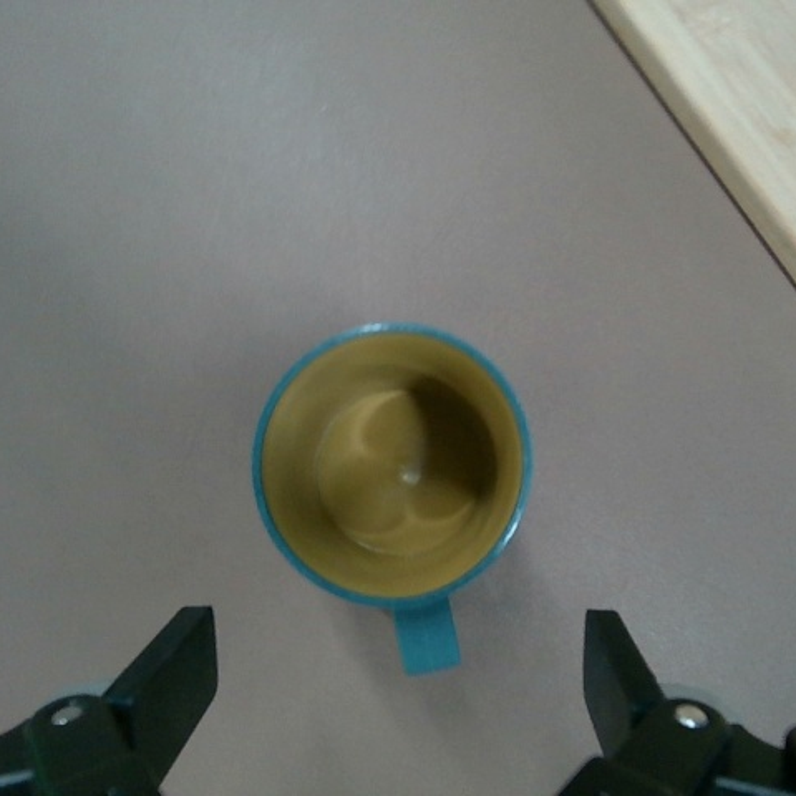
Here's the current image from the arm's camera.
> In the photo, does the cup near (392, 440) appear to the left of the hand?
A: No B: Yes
B
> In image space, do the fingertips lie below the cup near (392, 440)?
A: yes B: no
A
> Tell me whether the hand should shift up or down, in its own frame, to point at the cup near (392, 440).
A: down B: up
B
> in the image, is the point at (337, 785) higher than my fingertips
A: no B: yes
A
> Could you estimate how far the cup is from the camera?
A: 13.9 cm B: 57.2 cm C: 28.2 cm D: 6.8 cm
C
